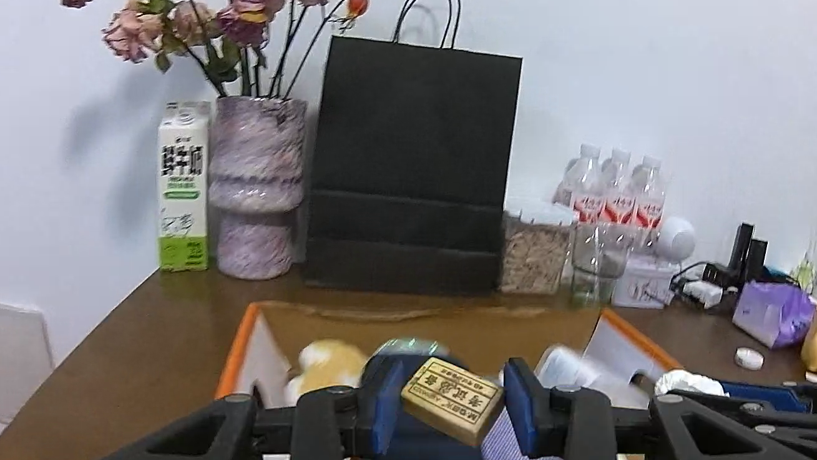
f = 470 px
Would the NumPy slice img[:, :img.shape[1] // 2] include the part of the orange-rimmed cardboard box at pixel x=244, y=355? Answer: yes
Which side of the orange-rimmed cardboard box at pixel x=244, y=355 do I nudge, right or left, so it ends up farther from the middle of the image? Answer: right
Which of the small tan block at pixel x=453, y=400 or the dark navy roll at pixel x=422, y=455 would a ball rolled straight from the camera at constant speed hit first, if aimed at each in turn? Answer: the small tan block
